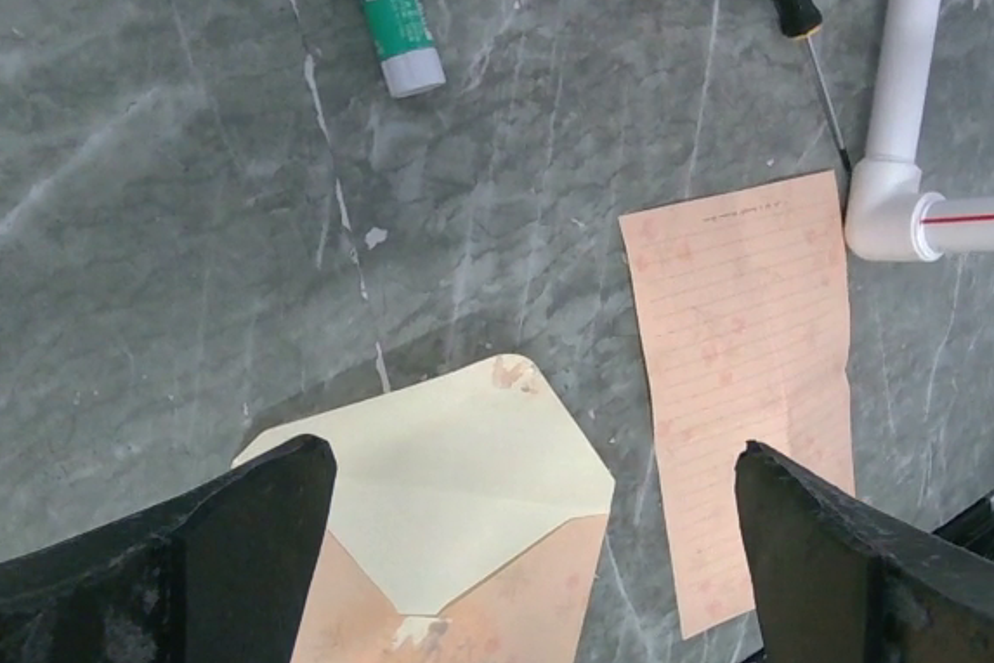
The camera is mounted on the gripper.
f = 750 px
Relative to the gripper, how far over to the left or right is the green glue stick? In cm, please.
5.1 to the left
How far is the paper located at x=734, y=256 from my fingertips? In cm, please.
22.9
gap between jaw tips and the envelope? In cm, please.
15.3
